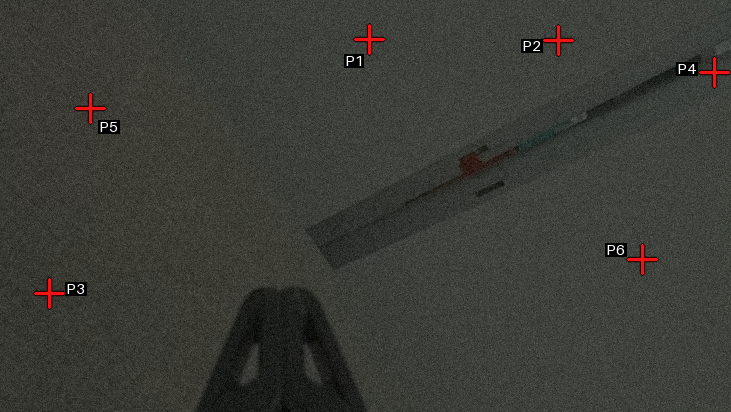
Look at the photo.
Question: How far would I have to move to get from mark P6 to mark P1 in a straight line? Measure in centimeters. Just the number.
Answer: 43.6

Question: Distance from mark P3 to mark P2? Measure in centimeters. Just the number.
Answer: 63.4

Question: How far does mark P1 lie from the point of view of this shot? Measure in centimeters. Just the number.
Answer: 70.5

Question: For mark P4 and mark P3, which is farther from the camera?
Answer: mark P4

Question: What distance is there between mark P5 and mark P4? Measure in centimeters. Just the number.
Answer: 67.7

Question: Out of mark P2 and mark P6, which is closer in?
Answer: mark P2

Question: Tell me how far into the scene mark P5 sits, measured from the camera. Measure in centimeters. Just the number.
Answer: 27.0

